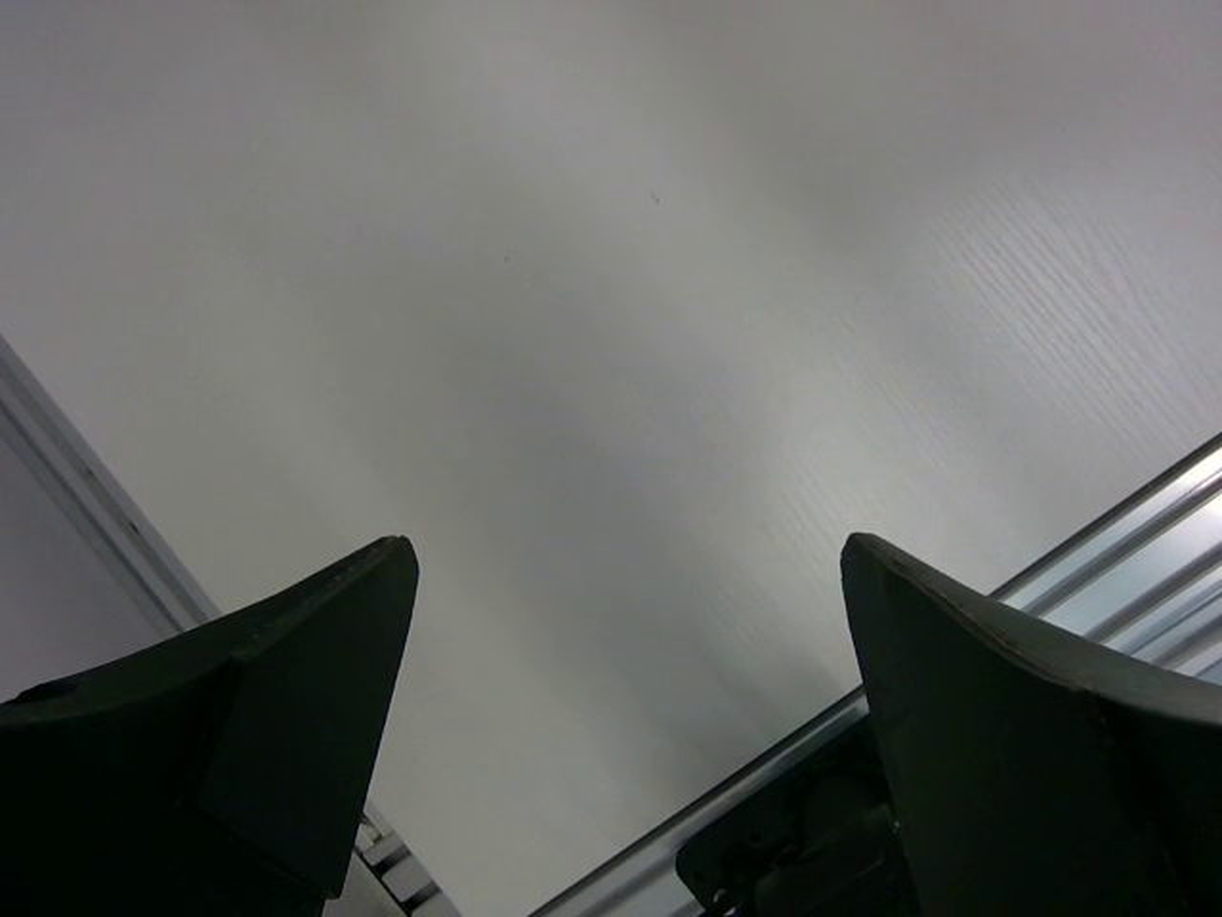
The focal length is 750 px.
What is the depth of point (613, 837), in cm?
42.8
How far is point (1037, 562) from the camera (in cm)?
38.6
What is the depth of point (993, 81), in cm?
36.7
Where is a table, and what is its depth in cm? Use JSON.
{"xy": [631, 554], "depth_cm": 41.1}
